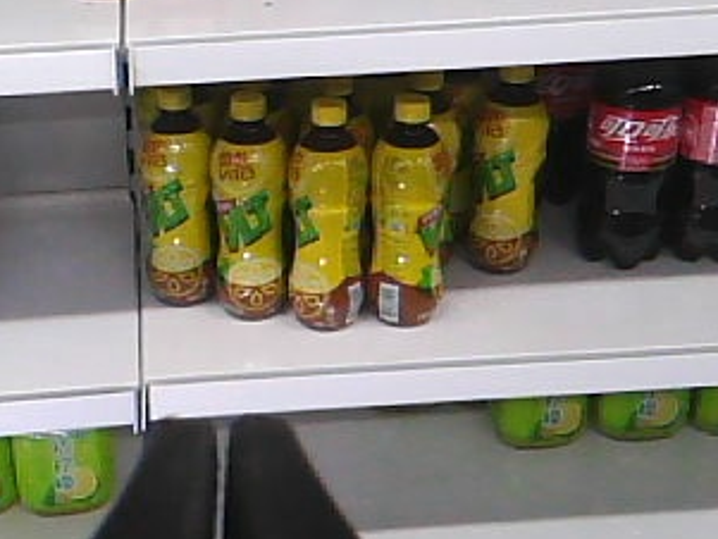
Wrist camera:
the spot at (x=492, y=175) depth value: 107.8 cm
the spot at (x=421, y=265) depth value: 101.6 cm
the spot at (x=82, y=72) depth value: 81.4 cm
the spot at (x=399, y=282) depth value: 101.9 cm
the spot at (x=270, y=163) depth value: 98.2 cm
the spot at (x=421, y=122) depth value: 97.1 cm
